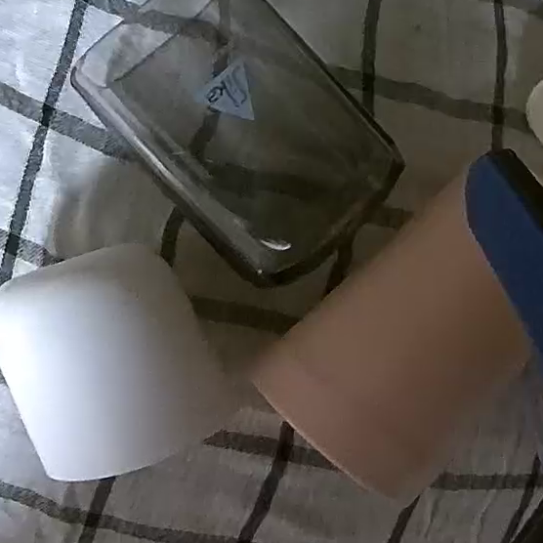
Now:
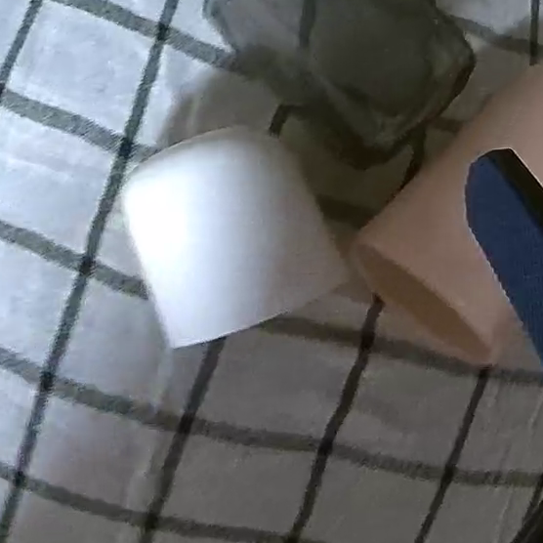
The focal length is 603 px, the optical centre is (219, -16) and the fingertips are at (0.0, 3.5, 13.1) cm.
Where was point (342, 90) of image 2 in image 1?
[241, 199]
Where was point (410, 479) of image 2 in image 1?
out of view
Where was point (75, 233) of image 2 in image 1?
out of view
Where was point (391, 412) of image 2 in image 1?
[313, 517]
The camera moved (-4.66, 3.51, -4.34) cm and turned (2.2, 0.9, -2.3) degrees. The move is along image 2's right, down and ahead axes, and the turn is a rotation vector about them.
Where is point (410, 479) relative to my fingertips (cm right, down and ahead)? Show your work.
Match in image 1: out of view, so can't triangulate
Estimated depth: about 18.4 cm
Right of the camera: about 8.3 cm
Down from the camera: about 21.4 cm
From the fingertips = (right, down, depth) - fingertips = (8.3, 21.4, 18.4) - (0.0, 3.5, 13.1) = (8.3, 17.9, 5.3) cm
Between the fingers? no
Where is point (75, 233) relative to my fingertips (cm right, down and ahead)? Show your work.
Match in image 1: out of view, so can't triangulate
Estimated depth: about 22.7 cm
Right of the camera: about -5.9 cm
Down from the camera: about 10.2 cm
From the fingertips = (right, down, depth) - fingertips = (-5.9, 10.2, 22.7) - (0.0, 3.5, 13.1) = (-5.9, 6.7, 9.6) cm
Between the fingers? no
